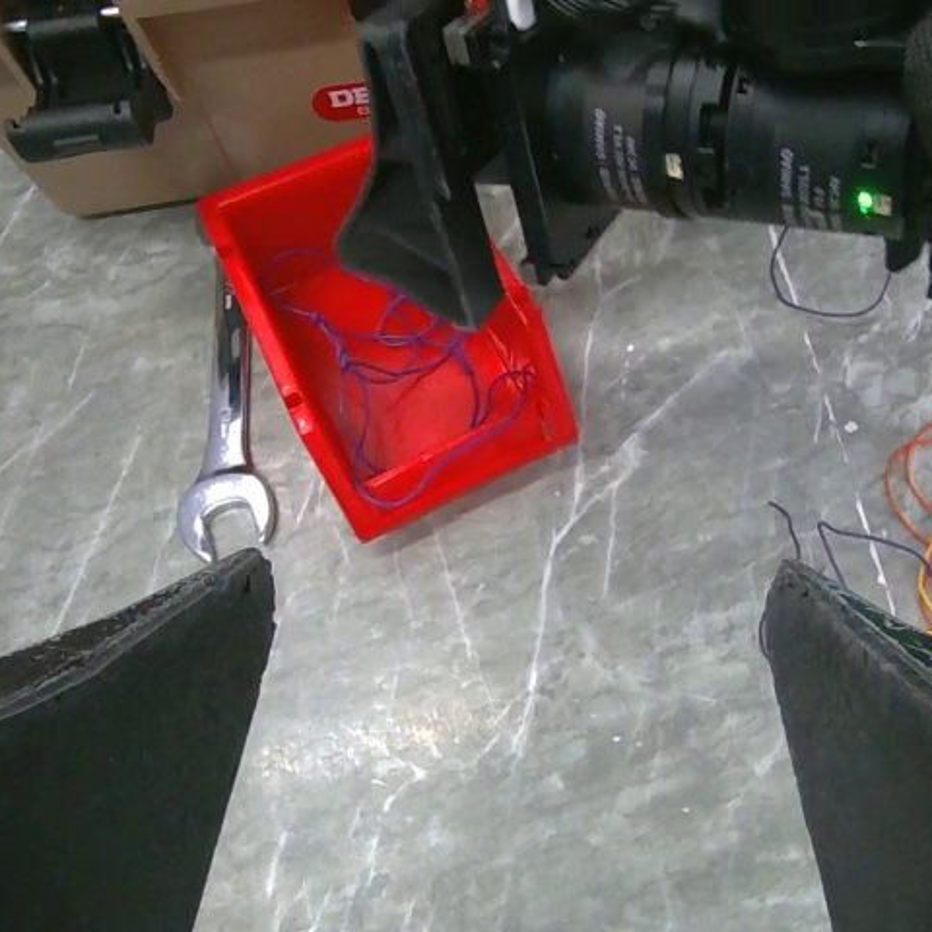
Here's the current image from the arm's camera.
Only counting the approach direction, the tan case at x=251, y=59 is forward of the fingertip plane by 13.1 inches.
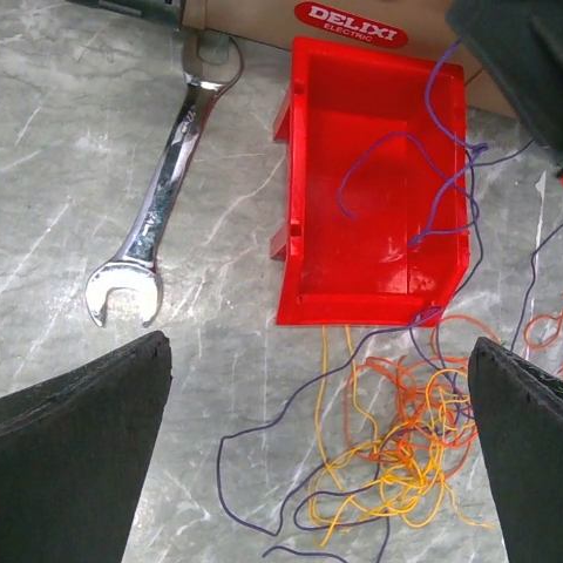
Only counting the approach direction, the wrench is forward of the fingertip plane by 5.5 inches.
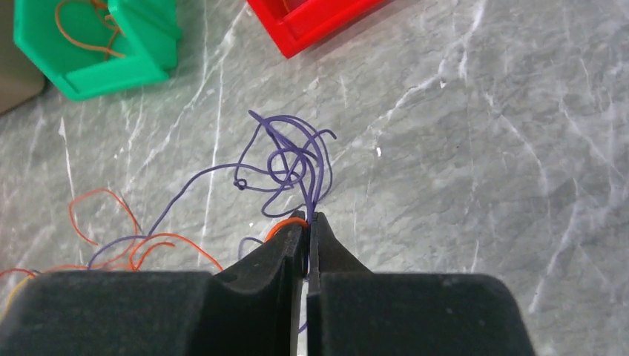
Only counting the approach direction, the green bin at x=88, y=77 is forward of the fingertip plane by 7.4 inches.
